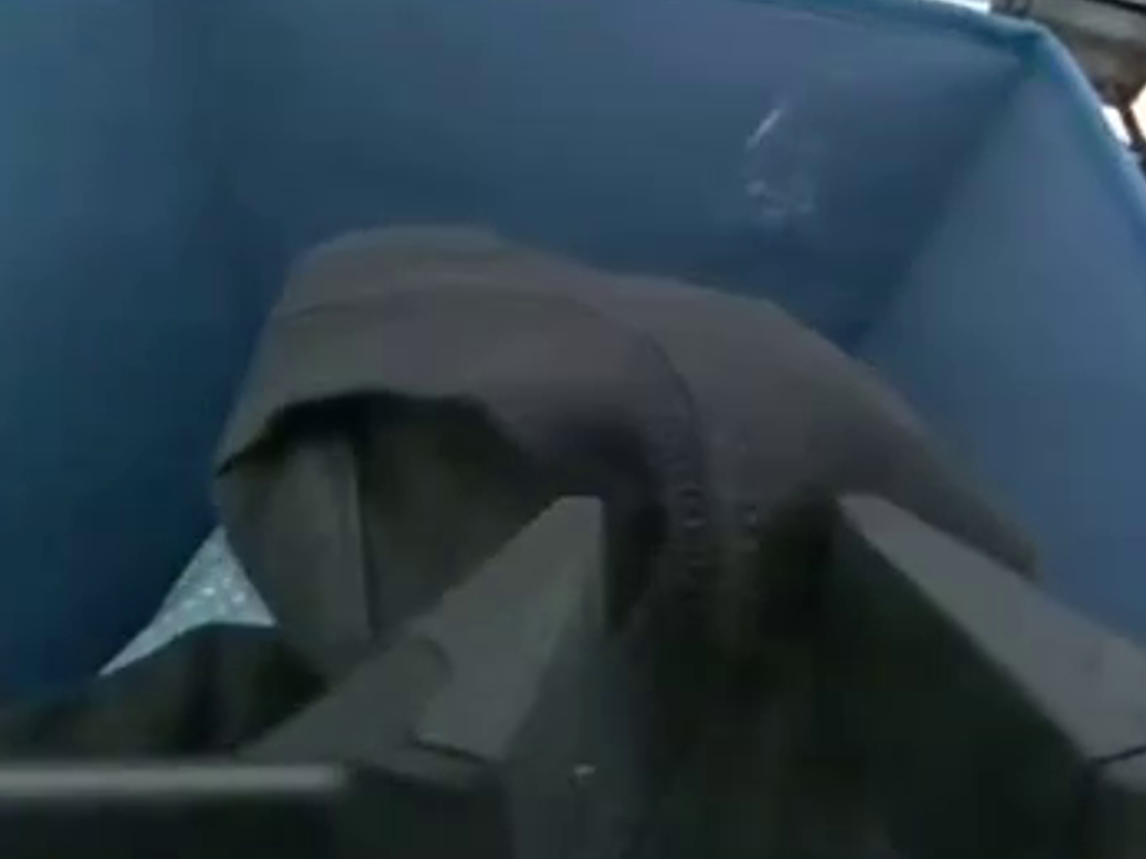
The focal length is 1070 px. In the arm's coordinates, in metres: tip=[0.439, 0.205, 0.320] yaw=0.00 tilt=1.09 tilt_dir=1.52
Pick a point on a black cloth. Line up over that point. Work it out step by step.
Black cloth: pixel (708, 517)
Going straight down, the gripper lands at: (698, 562)
Offset right in the image ≈ 0.001 m
Offset up in the image ≈ 0.005 m
Image right, in the arm's axes = (cos(yaw), sin(yaw)) = (cos(0.00), sin(0.00)) = (1.000, 0.000)
Image up, in the arm's axes = (-sin(yaw), cos(yaw)) = (0.000, 1.000)
Move = offset right × image right + offset up × image up = 0.001 × (1.000, 0.000) + 0.005 × (0.000, 1.000) = (0.001, 0.005) m
Goal = tip + move = (0.439, 0.205) + (0.001, 0.005) = (0.440, 0.210) m
Distance to move = √(0.001² + 0.005²) = 0.005 m
Lined up before moving (within 0.02 m)? 0.005 < 0.02, so yes
